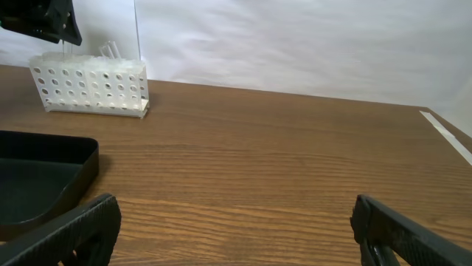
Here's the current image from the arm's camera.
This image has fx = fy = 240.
Q1. Compute the distance along the gripper's forward axis from the finger tips to the black tray near (x=48, y=162).
a) 9.7 cm
b) 20.0 cm
A1. b)

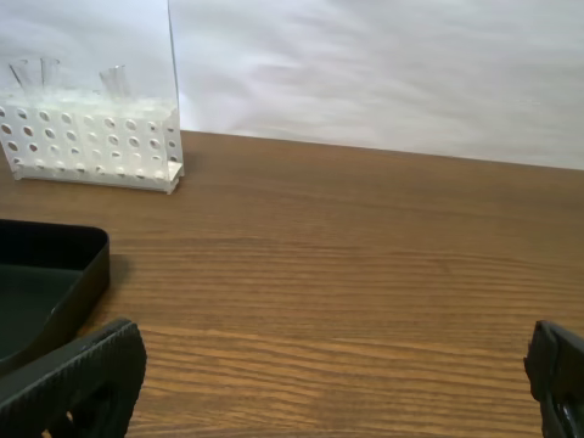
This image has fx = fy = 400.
Q2. Compute the distance along the gripper's forward axis from the finger tips to the white rack near (x=80, y=138).
a) 33.8 cm
b) 86.1 cm
c) 53.9 cm
d) 137.3 cm
A2. a)

